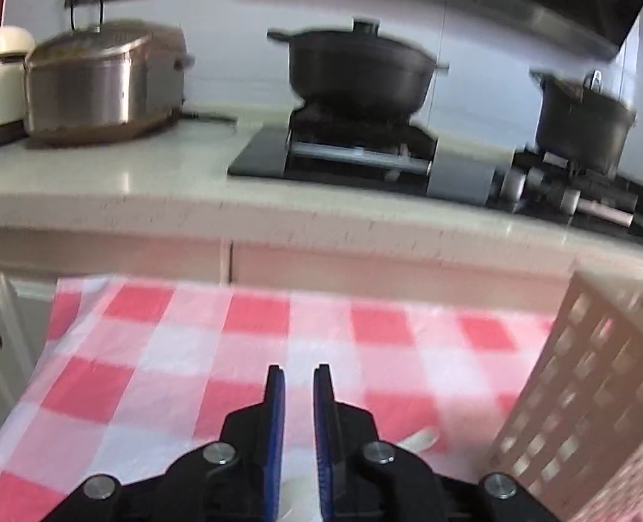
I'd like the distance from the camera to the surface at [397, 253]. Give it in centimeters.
35.0 centimeters.

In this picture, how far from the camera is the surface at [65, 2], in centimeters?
65.9 centimeters.

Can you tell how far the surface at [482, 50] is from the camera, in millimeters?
801 millimeters.

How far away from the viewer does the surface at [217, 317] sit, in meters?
0.331 meters.

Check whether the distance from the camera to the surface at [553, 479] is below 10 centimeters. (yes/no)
No.

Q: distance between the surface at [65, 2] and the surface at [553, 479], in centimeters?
118.6 centimeters.

